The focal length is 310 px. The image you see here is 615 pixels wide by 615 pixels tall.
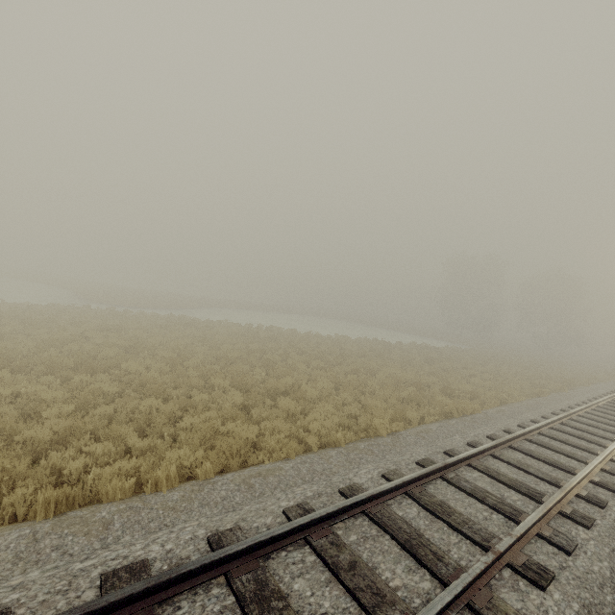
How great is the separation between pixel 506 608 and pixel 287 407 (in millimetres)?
6142

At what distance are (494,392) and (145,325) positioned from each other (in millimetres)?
19067

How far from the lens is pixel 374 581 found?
11.3 feet

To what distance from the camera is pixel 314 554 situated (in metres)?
3.75

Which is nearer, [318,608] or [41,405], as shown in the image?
[318,608]

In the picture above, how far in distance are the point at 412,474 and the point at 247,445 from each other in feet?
12.1

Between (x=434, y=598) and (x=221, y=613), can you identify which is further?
(x=434, y=598)

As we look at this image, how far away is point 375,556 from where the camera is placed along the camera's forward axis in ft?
12.6

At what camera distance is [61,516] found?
407 centimetres

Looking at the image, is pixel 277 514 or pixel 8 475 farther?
pixel 8 475

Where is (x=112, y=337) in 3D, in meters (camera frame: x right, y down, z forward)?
(-9.62, 1.50, 15.20)

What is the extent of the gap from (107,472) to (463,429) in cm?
892

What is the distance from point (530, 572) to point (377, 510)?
76.5 inches

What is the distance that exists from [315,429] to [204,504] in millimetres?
3677

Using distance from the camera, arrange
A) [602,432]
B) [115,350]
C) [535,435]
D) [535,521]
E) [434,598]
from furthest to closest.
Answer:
1. [115,350]
2. [602,432]
3. [535,435]
4. [535,521]
5. [434,598]

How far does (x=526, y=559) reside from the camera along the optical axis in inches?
160

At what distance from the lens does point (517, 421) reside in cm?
1008

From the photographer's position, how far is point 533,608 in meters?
3.46

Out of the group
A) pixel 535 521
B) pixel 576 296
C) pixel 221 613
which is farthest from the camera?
pixel 576 296

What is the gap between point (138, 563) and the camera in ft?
10.7

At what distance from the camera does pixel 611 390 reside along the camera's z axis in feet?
59.4
